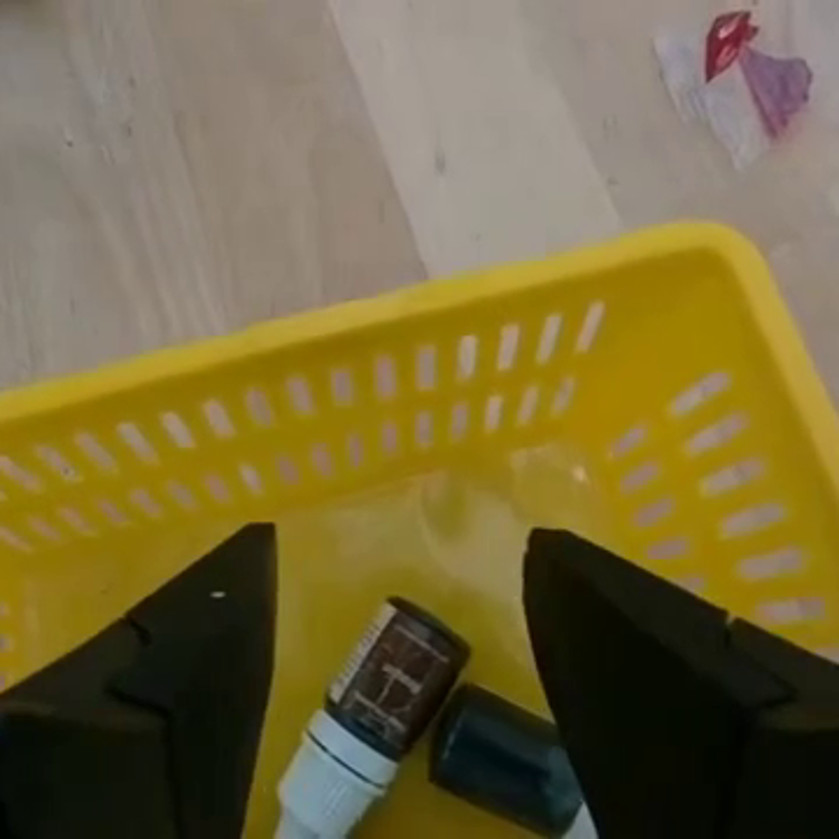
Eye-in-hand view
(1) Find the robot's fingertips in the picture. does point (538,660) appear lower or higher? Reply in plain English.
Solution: In the picture, point (538,660) appears lower than the robot's fingertips.
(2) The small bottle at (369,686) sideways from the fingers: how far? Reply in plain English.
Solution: Looks like 0.3 cm to the left.
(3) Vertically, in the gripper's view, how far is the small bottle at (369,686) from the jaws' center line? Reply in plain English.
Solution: Jog 3.5 cm down.
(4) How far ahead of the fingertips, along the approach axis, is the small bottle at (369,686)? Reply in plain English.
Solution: The small bottle at (369,686) is 1.3 cm ahead.
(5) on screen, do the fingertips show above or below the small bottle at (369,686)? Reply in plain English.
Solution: In the 2D image, the fingertips are above the small bottle at (369,686).
